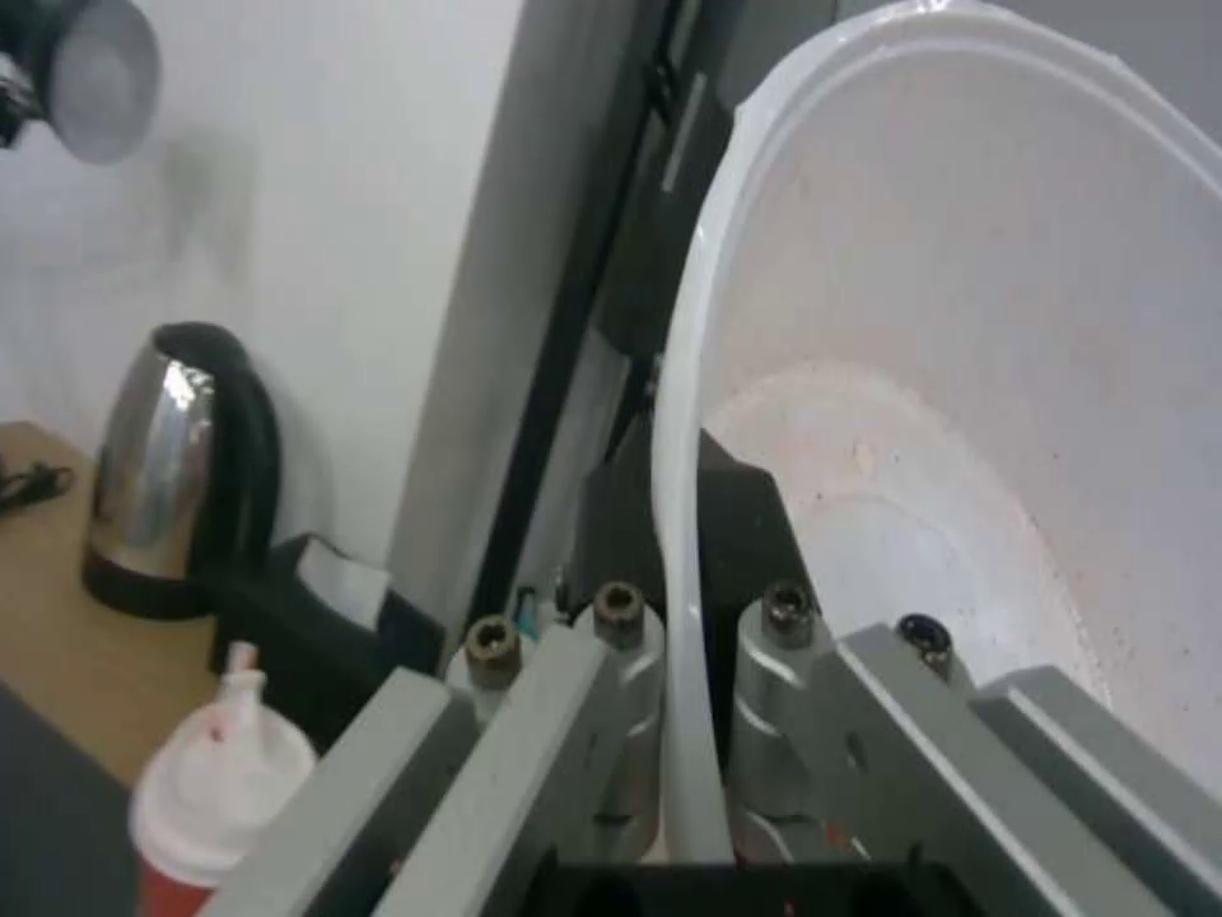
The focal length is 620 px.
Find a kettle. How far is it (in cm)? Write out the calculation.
Location: (189, 460)
Endpoints: (98, 458), (279, 485)
Apparent span = √((279 - 98)² + (485 - 458)²) = 183 px
Actual span ≈ 19.5 cm
Distance from the camera = focal length × actual span / apparent span = 620 × 19.5 / 183 = 66.1 cm
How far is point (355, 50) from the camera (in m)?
0.626
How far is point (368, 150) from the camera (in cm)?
65.5
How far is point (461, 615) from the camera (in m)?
0.969
